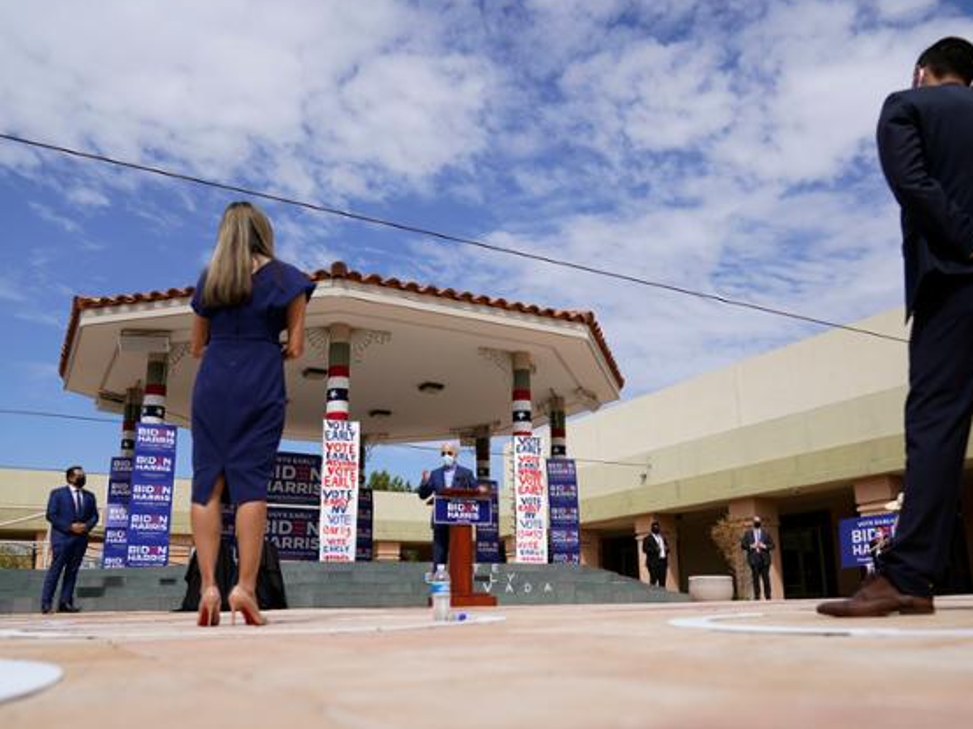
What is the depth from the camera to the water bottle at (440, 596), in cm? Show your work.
Edge pixels: (439, 566), (442, 621)
Real size across the view ≈ 23.4 cm
Size in pixels = √((442 - 439)² + (621 - 566)²) = 55 px
Focal length ≈ 850 px
Depth = focal length · real size / size in pixels = 850 · 23.4 / 55 = 361.6 cm
